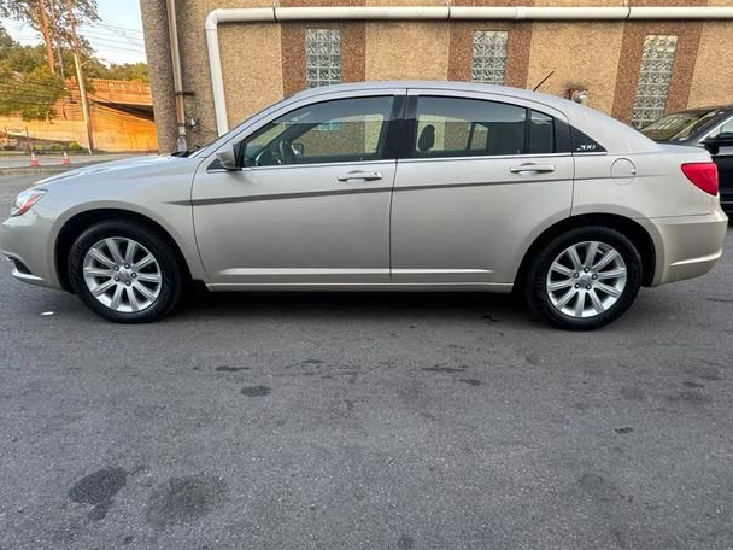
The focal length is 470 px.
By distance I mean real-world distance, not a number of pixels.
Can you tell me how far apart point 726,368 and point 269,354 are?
9.43ft

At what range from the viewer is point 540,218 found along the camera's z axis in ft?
10.6

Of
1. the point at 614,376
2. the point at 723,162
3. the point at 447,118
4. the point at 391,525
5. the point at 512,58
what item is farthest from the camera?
the point at 512,58

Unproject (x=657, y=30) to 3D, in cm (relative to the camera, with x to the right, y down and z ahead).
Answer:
(611, -513, 987)

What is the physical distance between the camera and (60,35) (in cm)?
4109

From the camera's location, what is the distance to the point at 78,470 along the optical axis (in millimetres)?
2028

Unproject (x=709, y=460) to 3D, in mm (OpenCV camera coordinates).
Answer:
(1537, 829, 2115)

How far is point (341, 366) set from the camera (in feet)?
9.65

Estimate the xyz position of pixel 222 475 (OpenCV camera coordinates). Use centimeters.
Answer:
(-61, 85, 201)

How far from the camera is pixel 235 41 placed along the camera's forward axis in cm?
988

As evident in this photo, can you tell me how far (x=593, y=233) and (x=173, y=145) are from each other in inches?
383

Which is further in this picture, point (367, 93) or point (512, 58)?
point (512, 58)

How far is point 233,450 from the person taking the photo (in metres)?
2.17

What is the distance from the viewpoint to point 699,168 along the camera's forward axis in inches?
128

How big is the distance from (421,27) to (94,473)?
33.0 feet

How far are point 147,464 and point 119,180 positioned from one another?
83.9 inches

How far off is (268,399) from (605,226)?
8.41ft

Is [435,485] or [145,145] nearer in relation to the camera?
[435,485]

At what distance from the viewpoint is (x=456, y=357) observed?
305 cm

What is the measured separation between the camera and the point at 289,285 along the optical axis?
11.3ft

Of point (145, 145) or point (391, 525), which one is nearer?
point (391, 525)

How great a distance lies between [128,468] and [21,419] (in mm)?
792

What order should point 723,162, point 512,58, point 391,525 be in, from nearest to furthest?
point 391,525, point 723,162, point 512,58
